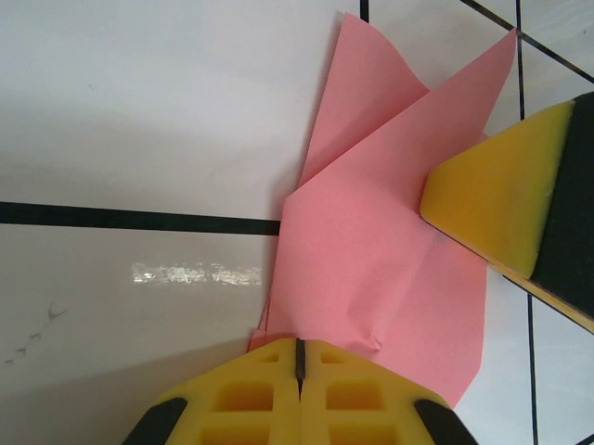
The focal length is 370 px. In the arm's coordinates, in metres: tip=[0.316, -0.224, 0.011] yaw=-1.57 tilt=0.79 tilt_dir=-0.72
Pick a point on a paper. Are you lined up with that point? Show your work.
Paper: pixel (369, 282)
Spot straight below the gripper: (292, 355)
Error right in the picture: about 0.026 m
Error up in the picture: about 0.018 m
Picture right, in the arm's axes = (cos(yaw), sin(yaw)) = (cos(-1.57), sin(-1.57)) = (0.001, -1.000)
Picture up, in the arm's axes = (-sin(yaw), cos(yaw)) = (1.000, 0.001)
Move = error right * picture right + error up * picture up = 0.026 * (0.001, -1.000) + 0.018 * (1.000, 0.001) = (0.018, -0.026) m
Target = tip + move = (0.316, -0.224) + (0.018, -0.026) = (0.334, -0.250) m
Distance to move = sqrt(0.018^2 + (-0.026)^2) = 0.032 m
Lined up (within 0.02 m)? 0.032 >= 0.02, so no
